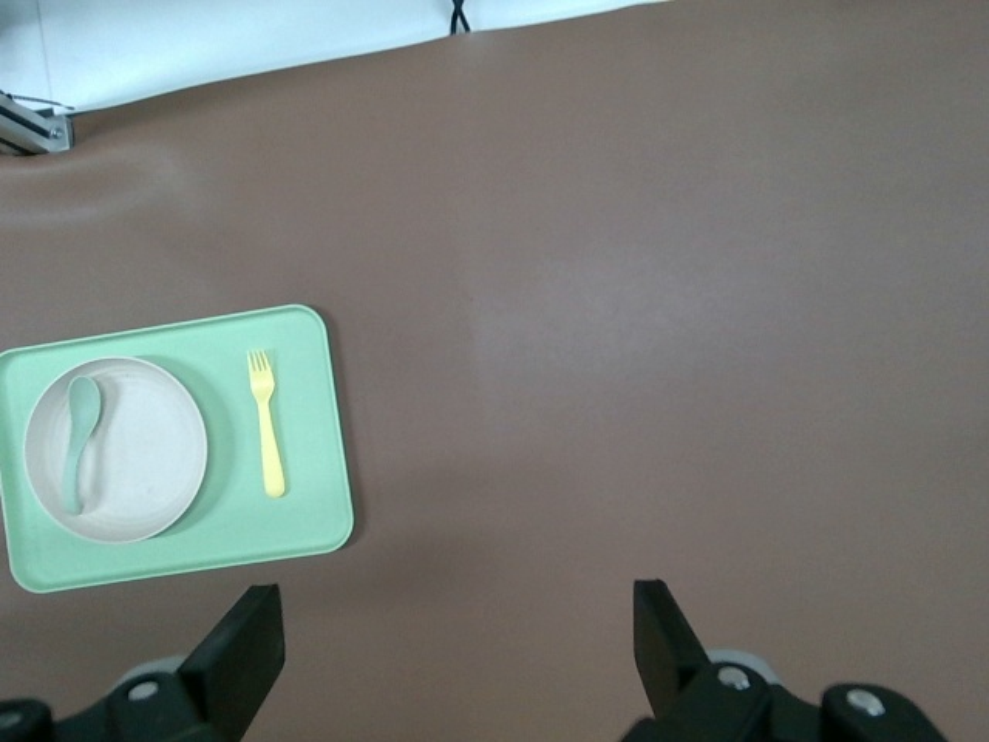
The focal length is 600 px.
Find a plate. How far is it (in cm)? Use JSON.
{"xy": [142, 464], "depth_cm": 64.3}
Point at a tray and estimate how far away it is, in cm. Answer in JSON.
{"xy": [235, 524], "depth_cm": 64.0}
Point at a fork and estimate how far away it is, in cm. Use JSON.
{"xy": [263, 377], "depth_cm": 64.2}
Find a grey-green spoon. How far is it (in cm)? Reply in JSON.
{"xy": [84, 393], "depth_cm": 64.5}
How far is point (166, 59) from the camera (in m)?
0.657
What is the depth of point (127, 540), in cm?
63.3
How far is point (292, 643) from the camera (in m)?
0.638
